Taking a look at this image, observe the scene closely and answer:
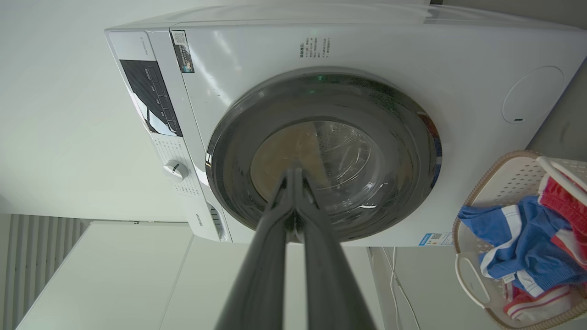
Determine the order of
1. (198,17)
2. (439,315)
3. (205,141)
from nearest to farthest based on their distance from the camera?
(198,17) → (205,141) → (439,315)

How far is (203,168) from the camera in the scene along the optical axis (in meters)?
0.530

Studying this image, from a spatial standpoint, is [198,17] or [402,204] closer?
[198,17]

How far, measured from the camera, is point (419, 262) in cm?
96.8

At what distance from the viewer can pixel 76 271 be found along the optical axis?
125.2cm

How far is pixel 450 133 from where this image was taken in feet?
1.468

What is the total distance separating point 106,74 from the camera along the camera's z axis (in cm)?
93.3

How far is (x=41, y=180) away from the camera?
4.345 ft

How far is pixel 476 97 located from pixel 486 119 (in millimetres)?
61

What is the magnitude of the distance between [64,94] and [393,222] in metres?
1.433

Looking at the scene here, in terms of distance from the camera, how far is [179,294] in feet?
3.807

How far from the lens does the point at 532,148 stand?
1.526 feet

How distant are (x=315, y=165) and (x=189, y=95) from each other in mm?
305

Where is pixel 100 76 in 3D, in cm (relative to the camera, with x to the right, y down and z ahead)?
(-80.8, -36.4, 93.9)

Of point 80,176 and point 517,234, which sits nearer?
point 517,234

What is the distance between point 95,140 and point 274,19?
127.4 centimetres

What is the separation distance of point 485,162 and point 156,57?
0.690 metres

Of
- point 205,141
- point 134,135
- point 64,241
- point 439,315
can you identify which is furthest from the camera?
point 64,241

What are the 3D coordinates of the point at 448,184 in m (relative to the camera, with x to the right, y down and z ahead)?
(0.376, 0.053, 0.533)

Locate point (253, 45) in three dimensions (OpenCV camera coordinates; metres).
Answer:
(-0.060, -0.185, 0.357)

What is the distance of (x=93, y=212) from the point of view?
1.538 metres

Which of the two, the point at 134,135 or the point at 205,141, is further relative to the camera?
the point at 134,135

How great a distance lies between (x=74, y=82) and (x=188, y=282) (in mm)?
1101
